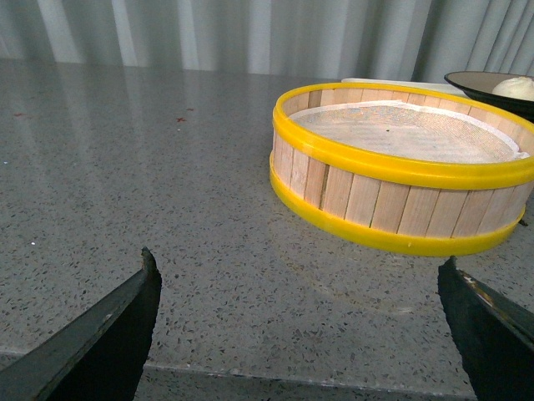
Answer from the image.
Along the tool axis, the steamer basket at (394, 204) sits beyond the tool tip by 10.7 centimeters.
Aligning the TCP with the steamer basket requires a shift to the right.
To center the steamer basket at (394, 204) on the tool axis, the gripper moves 7.3 centimeters to the right and 3.6 centimeters down.
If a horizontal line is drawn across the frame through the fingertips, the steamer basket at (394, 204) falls above it.
